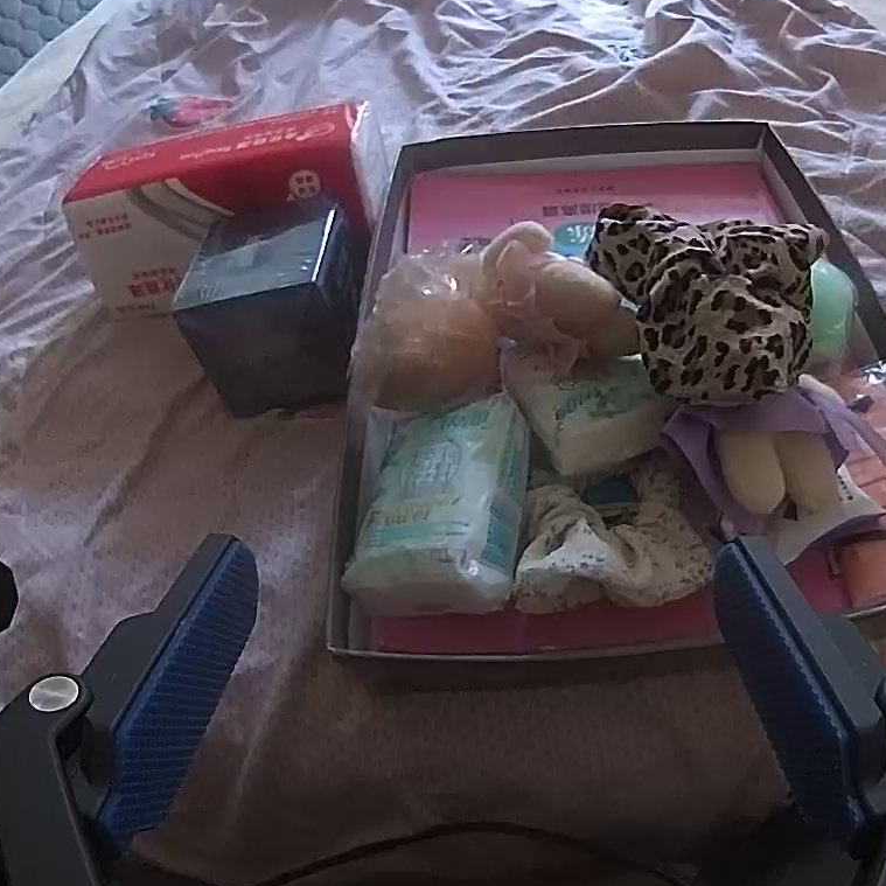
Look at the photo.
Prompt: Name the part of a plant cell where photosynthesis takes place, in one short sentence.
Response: Photosynthesis takes place in the chloroplasts.

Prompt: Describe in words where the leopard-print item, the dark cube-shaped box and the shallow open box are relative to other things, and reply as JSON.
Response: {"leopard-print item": "in the shallow open box", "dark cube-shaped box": "next to the red and white package", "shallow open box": "on the pink sheet"}

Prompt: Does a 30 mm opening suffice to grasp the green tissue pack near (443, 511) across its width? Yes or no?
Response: no

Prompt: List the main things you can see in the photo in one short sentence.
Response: There is a red and white package, a dark box, and a shallow tray holding tissue packs, scrunchies, soft dolls and wrapped round items on a pink bedsheet.

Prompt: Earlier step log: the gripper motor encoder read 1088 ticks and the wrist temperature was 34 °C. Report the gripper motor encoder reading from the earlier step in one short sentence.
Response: The gripper motor encoder read 1088 ticks.

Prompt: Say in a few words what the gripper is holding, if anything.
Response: Nothing, the jaws are empty.

